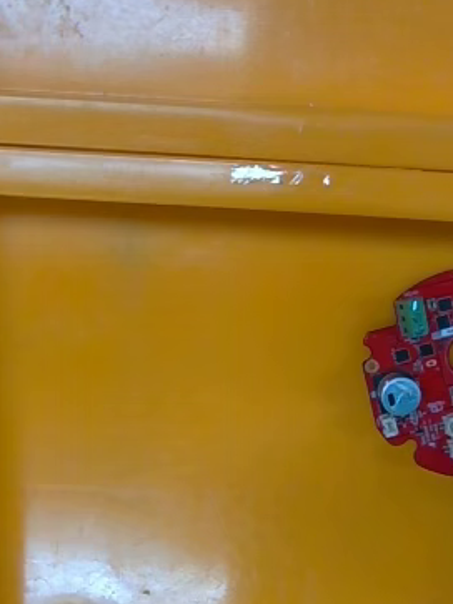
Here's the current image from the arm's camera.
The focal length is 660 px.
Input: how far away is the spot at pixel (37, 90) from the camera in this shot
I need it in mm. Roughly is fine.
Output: By my estimate, the spot at pixel (37, 90) is 275 mm from the camera.
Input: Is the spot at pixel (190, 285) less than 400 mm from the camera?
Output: Yes
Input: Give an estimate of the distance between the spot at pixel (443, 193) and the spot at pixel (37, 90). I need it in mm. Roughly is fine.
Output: The vector from the spot at pixel (443, 193) to the spot at pixel (37, 90) has a length of 167 mm.
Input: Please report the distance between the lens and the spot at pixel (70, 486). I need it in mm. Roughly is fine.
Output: The range from the camera to the spot at pixel (70, 486) is 309 mm.
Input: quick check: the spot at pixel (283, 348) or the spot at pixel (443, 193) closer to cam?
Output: Of the spot at pixel (443, 193) and the spot at pixel (283, 348), the one nearer the lens is the spot at pixel (443, 193).
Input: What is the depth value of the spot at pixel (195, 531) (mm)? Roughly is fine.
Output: The range from the camera to the spot at pixel (195, 531) is 308 mm.
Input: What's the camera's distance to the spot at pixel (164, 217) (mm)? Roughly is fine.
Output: The distance between the camera and the spot at pixel (164, 217) comes out to 279 mm.
